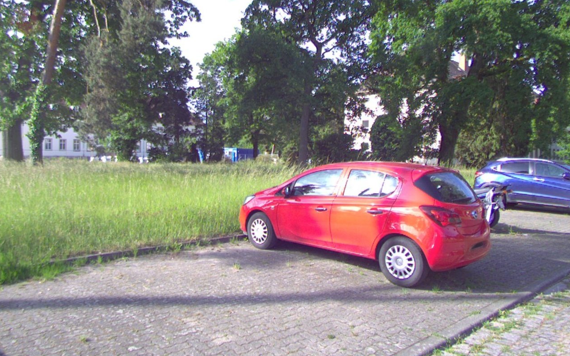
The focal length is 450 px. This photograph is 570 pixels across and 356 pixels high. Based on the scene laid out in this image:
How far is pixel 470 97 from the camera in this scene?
31689 mm

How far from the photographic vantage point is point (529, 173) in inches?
566

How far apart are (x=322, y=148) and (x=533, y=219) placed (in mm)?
28199

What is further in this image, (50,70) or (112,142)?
(112,142)

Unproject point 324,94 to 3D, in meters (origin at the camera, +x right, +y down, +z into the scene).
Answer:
(2.74, -5.70, 31.77)

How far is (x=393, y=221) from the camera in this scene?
19.1ft

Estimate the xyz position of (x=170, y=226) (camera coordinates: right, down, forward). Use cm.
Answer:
(-200, 83, 763)

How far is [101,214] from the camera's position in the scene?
24.2ft

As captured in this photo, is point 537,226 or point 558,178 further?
point 558,178

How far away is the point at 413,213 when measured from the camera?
18.7 ft

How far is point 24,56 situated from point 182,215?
21570 mm

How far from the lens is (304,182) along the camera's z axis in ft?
24.2

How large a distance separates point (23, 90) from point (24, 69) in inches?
99.6

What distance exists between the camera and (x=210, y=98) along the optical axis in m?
58.8

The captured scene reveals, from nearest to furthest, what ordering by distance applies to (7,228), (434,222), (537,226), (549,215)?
(434,222)
(7,228)
(537,226)
(549,215)

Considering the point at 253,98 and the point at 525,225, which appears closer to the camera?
the point at 525,225

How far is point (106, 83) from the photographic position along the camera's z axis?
20575mm

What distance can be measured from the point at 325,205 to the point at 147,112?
48699 millimetres

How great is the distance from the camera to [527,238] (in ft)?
30.5

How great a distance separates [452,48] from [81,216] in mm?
41277

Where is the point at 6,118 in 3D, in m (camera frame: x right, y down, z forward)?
(-16.47, -3.34, 24.58)

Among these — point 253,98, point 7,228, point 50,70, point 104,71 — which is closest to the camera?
point 7,228

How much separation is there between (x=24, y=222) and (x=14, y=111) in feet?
70.9
